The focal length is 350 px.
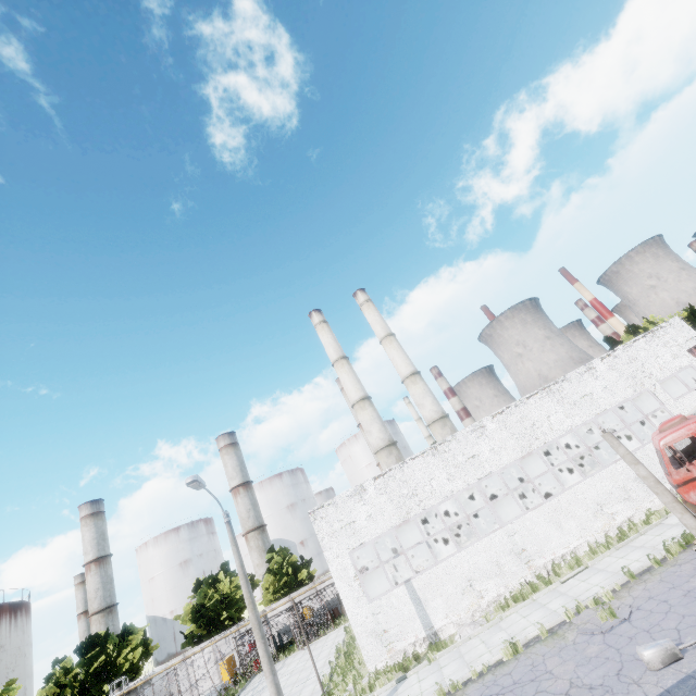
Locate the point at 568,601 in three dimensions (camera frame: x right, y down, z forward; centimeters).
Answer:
(877, 1011, 1386)

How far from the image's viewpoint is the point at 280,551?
135 ft

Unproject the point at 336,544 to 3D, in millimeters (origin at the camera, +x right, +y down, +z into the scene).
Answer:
(-618, 10629, 18844)

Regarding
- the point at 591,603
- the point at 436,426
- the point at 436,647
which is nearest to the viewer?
the point at 591,603

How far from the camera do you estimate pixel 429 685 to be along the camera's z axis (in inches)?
523

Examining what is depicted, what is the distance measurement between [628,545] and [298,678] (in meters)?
21.4

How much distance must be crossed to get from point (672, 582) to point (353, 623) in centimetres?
1331

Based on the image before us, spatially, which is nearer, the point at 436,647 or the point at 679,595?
the point at 679,595

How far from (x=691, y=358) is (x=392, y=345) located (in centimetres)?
2811

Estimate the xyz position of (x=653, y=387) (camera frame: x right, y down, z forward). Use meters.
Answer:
(18.22, 2.37, 20.78)

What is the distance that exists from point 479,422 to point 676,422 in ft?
29.9

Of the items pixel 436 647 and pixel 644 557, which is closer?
pixel 644 557

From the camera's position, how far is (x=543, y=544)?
1792 centimetres

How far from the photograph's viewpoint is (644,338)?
2214 centimetres

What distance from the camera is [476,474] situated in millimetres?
19656

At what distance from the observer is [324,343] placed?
46.4 m

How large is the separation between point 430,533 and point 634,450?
13.5 meters

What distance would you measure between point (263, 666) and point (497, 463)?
14.5 meters

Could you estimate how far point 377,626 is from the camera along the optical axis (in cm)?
1711

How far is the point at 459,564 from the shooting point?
58.7ft

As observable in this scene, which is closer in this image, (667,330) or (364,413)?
(667,330)

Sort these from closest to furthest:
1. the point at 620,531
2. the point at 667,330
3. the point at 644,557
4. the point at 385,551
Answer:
the point at 644,557 → the point at 620,531 → the point at 667,330 → the point at 385,551

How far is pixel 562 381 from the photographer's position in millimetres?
21484
